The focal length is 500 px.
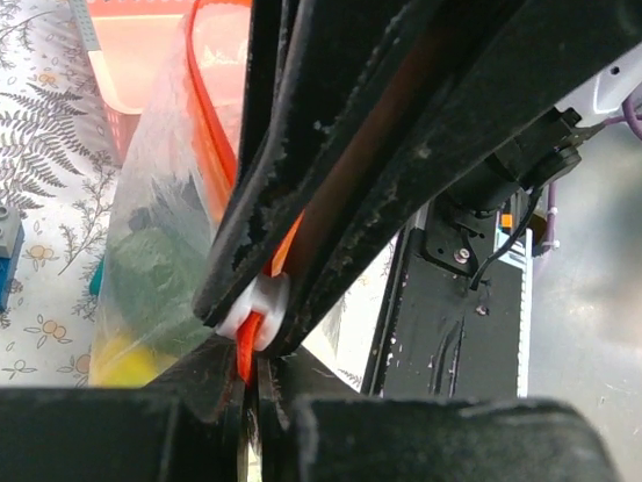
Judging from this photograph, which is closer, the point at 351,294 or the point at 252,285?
the point at 252,285

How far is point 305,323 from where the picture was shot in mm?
91

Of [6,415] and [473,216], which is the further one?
[473,216]

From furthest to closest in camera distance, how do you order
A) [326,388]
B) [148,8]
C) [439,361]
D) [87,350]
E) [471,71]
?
[148,8]
[439,361]
[87,350]
[326,388]
[471,71]

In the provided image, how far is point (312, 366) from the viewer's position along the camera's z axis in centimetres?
9.3

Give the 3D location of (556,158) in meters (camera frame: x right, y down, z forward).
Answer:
(0.187, -0.066, 0.423)

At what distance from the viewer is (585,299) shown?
53.2 cm

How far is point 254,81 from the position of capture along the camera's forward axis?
0.334ft

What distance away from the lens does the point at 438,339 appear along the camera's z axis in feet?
1.452

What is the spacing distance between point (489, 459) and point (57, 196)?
0.413m

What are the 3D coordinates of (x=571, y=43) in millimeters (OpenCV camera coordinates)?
(28, -22, 59)

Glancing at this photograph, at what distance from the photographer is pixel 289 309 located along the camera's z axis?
9.0 centimetres

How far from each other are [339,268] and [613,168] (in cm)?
68.6

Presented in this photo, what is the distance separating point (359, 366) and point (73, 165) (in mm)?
288

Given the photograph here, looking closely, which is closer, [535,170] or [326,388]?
[326,388]

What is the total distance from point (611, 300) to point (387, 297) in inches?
10.12

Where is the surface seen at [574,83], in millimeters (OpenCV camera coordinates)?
(29, -18, 62)

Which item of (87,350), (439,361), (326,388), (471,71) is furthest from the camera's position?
(439,361)

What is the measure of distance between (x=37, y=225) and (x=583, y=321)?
1.655 ft

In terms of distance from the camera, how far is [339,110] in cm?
6.5

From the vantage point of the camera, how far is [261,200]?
73mm

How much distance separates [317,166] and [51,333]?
0.328 metres

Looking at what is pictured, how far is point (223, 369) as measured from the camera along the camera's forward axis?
89 millimetres
